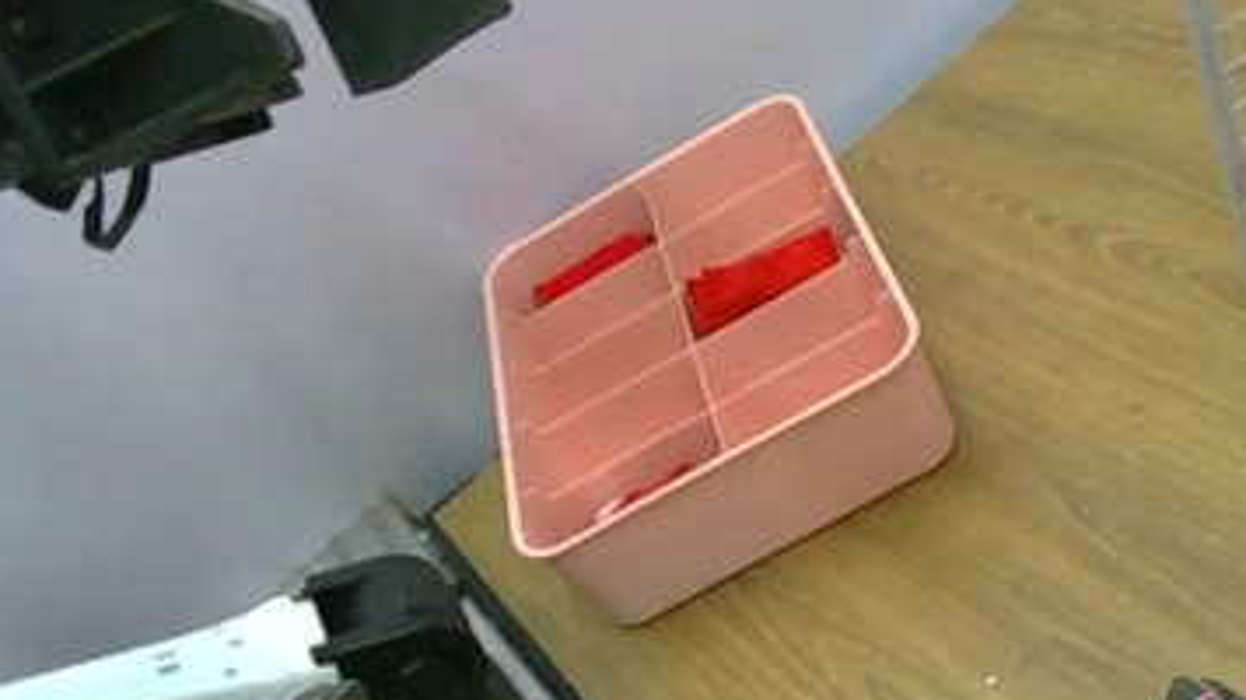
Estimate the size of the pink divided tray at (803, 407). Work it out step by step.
Real span ≈ 23.8 cm
Edges: (505, 466), (888, 263)
Span in pixels = √((888 − 505)² + (466 − 263)²) = 433 px
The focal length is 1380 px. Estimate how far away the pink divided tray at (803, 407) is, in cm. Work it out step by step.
Distance = focal length × real span / span in pixels = 1380 × 23.8 / 433 = 75.9 cm
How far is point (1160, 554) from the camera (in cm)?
63.6
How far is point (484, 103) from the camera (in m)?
0.856
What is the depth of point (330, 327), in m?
0.863
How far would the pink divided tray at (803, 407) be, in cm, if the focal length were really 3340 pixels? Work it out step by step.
Distance = focal length × real span / span in pixels = 3340 × 23.8 / 433 = 183.6 cm
